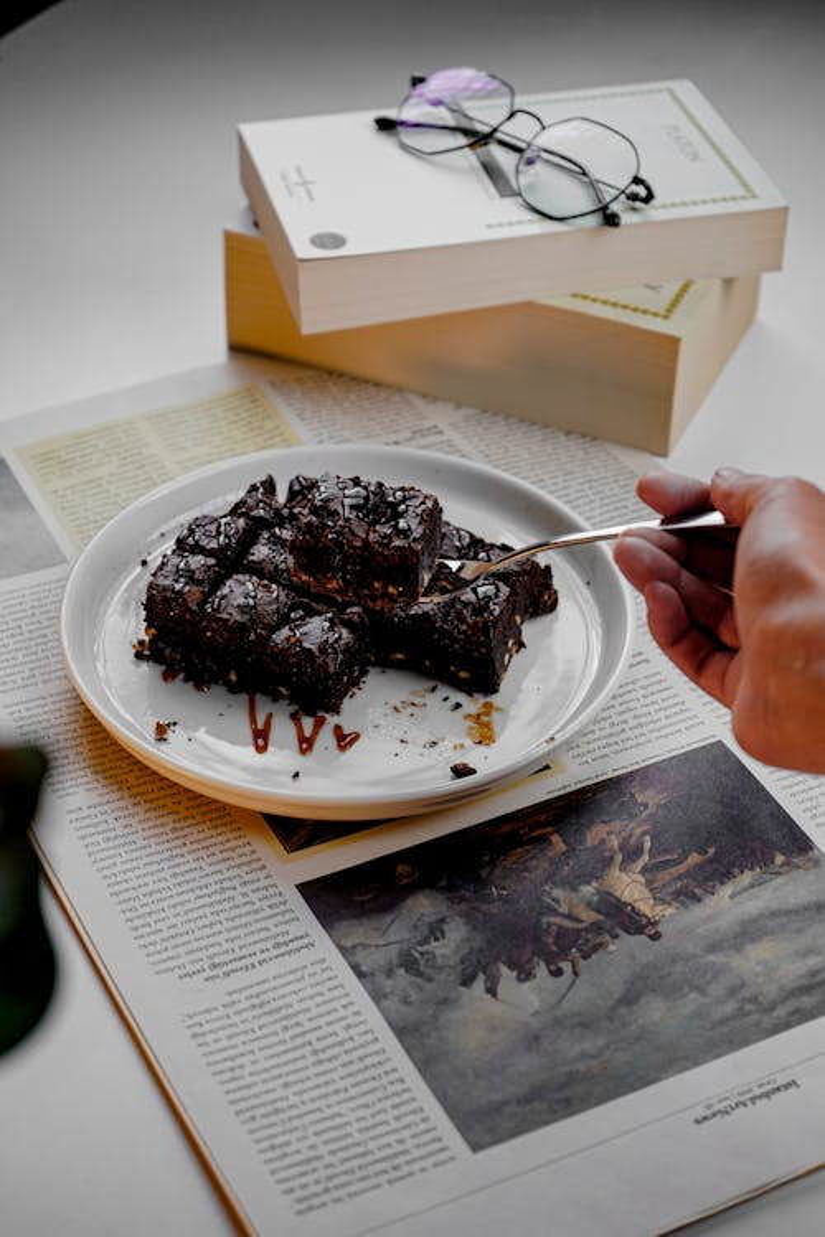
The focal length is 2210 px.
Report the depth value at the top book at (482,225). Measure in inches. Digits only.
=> 34.4
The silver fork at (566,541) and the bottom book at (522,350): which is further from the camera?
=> bottom book
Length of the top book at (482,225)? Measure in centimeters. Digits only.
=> 20.9
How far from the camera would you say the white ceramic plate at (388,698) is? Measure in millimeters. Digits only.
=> 775
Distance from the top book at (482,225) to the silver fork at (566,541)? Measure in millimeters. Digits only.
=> 173
